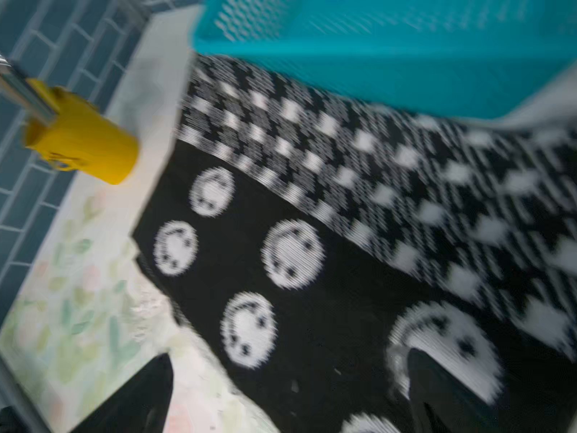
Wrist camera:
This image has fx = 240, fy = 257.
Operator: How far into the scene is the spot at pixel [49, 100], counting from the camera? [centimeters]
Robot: About 31.1 cm
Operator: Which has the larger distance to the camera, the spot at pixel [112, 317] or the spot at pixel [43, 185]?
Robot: The spot at pixel [43, 185]
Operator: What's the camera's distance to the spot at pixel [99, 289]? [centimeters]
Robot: About 38.4 cm
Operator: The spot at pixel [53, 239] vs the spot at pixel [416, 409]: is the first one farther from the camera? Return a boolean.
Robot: True
